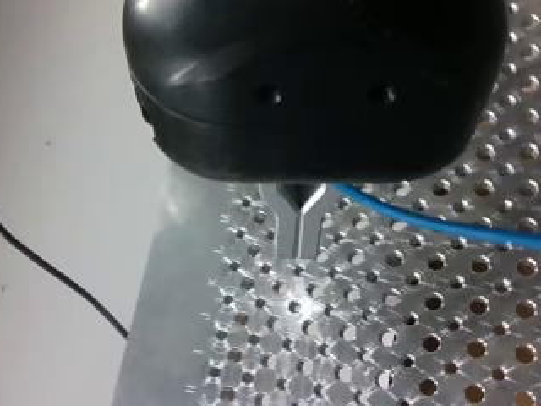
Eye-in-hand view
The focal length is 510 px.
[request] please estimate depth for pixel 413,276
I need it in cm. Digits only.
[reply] 26.2
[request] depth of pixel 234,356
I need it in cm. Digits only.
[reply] 27.9
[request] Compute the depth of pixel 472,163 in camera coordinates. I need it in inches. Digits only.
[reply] 10.7
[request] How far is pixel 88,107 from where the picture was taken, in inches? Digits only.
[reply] 15.6
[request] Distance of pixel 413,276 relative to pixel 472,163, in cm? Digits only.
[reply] 6.7
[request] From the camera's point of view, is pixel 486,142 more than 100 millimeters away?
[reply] yes
